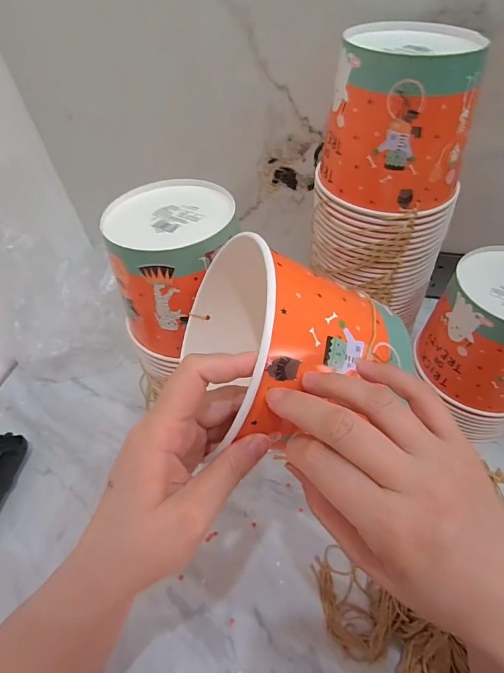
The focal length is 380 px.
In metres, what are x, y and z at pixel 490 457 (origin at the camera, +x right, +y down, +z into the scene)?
(0.300, 0.151, 0.455)

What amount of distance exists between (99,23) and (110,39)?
0.019m

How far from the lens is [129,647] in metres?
0.391

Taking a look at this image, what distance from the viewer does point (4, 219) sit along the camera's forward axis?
1.890ft

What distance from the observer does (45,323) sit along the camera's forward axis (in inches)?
22.78

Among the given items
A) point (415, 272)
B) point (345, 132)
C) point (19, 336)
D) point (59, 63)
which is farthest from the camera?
point (19, 336)

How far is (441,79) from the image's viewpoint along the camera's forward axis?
0.981ft

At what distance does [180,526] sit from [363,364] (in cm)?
12.9

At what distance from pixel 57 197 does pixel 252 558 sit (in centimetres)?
60.6

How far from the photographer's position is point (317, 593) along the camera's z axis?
15.53 inches

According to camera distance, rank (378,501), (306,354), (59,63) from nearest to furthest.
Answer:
(378,501), (306,354), (59,63)

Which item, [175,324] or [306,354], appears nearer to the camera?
[306,354]

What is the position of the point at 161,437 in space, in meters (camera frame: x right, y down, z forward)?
(-0.044, 0.050, 0.199)

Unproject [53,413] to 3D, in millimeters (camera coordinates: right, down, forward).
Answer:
(-273, 106, 564)

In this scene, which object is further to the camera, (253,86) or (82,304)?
(82,304)

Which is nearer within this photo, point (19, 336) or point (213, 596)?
point (213, 596)

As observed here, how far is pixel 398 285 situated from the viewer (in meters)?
0.451

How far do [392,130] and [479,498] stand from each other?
0.304 meters

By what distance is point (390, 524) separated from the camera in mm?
162

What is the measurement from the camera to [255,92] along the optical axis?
49.1 centimetres

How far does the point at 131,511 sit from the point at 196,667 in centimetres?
28.8

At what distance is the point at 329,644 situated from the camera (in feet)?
1.204

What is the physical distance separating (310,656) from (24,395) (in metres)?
0.493
